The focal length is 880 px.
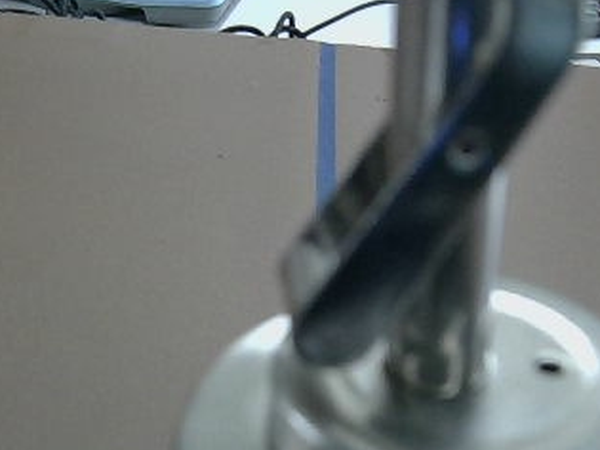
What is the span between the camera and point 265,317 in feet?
1.199

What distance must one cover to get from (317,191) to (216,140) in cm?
7.0

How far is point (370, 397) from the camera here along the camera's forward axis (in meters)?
0.143

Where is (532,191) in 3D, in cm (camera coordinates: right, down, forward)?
(12.4, -1.8, 46.9)

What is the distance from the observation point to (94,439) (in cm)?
30.4

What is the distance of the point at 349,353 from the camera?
140mm

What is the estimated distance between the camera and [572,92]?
0.574 meters

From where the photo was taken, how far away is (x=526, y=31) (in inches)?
4.73

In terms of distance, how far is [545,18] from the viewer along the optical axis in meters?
0.120

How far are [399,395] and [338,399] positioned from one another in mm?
10

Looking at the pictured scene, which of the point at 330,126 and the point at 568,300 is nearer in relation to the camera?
the point at 568,300

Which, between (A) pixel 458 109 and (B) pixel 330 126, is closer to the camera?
(A) pixel 458 109

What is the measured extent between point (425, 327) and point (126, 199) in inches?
12.13

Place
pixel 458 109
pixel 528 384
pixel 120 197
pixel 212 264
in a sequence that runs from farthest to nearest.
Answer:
pixel 120 197
pixel 212 264
pixel 528 384
pixel 458 109

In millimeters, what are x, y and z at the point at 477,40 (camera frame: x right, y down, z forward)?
(24, -25, 123)

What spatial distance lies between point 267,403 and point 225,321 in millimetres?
205

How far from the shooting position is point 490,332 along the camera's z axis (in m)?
0.146

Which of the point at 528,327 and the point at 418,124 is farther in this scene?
the point at 528,327

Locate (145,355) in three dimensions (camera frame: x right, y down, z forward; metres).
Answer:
(-0.060, 0.051, 0.342)

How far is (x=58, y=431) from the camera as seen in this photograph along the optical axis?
1.004 feet

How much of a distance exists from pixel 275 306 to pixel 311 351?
0.762ft

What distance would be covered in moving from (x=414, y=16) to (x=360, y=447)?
65 millimetres

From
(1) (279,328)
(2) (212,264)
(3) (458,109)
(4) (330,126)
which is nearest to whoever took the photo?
(3) (458,109)
